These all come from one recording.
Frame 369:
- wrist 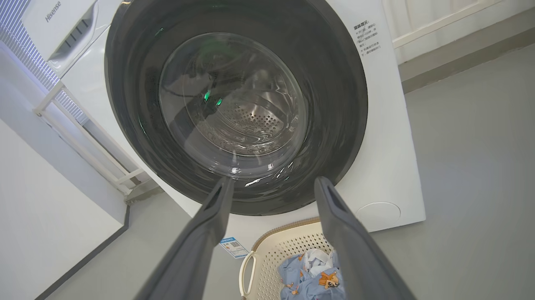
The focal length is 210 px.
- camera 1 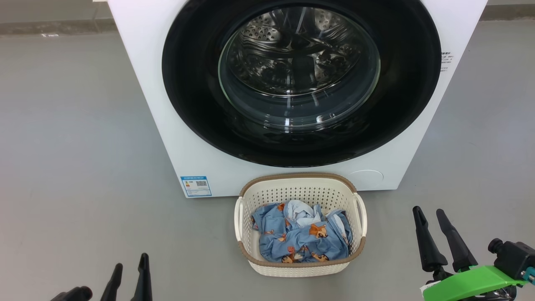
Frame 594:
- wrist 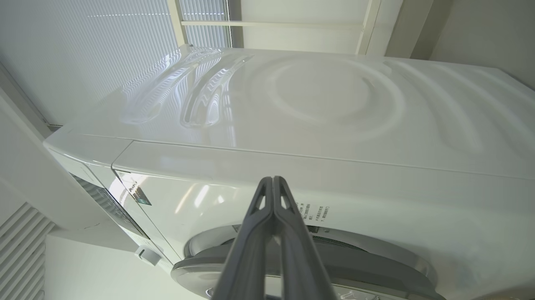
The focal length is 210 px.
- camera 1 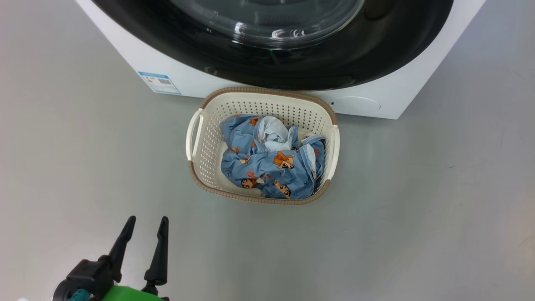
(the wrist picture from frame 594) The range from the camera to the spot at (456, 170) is 227 mm.
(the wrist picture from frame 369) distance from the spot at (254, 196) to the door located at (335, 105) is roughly 255 mm
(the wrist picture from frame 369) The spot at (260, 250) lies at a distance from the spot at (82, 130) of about 1174 mm.
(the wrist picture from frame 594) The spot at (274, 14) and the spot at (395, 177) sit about 814 mm from each other.
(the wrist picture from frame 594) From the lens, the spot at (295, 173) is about 226 mm away.
